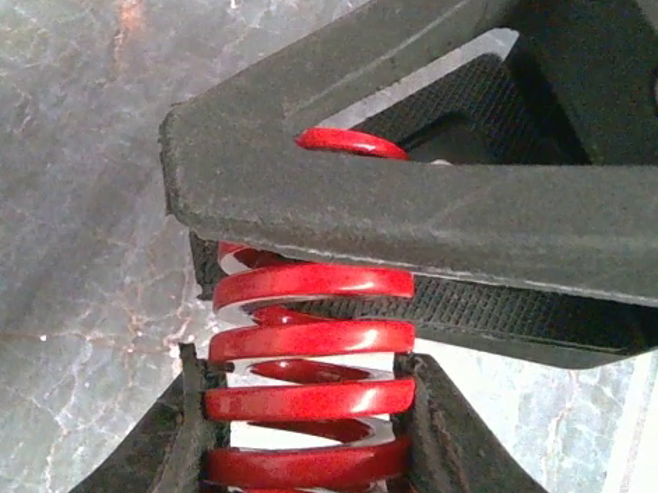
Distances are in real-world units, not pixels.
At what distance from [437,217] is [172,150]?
34mm

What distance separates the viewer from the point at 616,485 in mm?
306

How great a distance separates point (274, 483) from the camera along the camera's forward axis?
76 millimetres

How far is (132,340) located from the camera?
0.692 ft

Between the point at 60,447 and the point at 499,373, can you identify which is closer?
the point at 60,447

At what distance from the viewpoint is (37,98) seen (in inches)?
8.68

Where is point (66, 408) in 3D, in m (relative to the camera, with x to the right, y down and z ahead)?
(-0.094, 0.058, 0.194)

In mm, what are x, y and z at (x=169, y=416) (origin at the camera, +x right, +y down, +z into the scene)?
(-22, 23, 74)

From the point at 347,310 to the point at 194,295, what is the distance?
148mm

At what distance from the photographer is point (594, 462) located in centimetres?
30.4

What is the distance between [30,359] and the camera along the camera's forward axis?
0.194 metres

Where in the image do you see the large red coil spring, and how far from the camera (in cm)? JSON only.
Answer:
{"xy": [309, 345], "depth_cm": 8.0}

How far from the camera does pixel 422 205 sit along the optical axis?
0.063 meters

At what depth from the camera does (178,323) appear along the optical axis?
22.0 centimetres

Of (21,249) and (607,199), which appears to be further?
(21,249)

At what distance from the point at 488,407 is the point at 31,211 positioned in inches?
9.07

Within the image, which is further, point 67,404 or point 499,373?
point 499,373

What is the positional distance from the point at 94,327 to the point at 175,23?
0.152m
